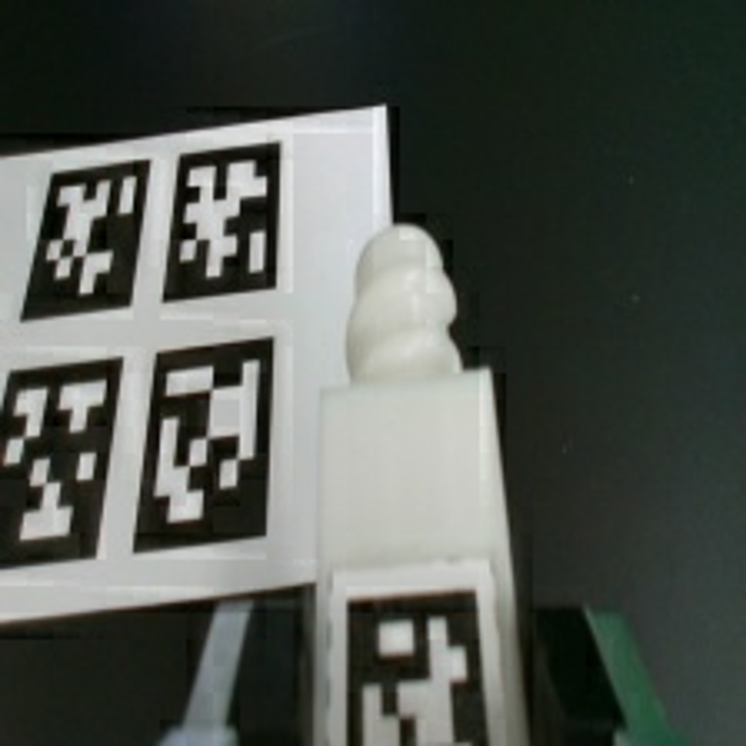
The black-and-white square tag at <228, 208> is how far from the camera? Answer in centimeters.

23.2cm

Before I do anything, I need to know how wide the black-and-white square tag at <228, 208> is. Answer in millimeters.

46mm

